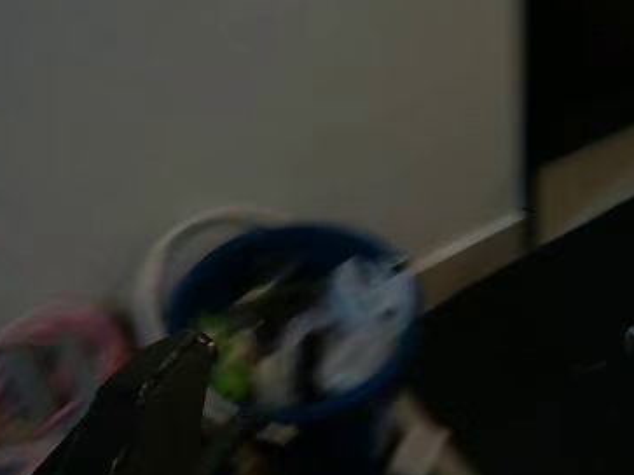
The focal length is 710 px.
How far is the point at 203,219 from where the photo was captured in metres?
0.90

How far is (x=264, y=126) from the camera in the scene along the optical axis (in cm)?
87.8

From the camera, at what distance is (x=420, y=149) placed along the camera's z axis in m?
1.00

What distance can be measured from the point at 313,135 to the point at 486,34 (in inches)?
10.65

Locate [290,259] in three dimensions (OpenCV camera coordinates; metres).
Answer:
(-0.031, 0.028, 0.913)

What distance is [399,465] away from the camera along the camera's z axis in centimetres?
96.4

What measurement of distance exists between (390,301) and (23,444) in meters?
0.41

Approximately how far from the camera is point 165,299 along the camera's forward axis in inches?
34.12

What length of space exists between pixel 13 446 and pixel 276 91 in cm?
47.0

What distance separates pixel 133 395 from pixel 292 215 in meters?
0.88

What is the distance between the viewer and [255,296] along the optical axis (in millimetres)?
856

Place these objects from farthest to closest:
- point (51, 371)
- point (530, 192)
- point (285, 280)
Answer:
1. point (530, 192)
2. point (285, 280)
3. point (51, 371)

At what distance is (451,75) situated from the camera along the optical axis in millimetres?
956

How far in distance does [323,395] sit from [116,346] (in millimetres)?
230

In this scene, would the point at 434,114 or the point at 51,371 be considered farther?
the point at 434,114

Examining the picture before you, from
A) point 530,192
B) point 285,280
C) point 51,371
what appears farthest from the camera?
point 530,192

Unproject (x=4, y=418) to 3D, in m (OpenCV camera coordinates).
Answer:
(-0.300, 0.175, 0.711)

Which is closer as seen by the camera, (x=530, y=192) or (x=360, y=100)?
(x=360, y=100)

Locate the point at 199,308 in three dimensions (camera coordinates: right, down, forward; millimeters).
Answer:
(-139, 85, 879)

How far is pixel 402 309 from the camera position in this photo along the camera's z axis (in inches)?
32.46

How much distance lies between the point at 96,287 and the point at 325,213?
1.019 ft

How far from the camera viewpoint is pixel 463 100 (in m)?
0.99
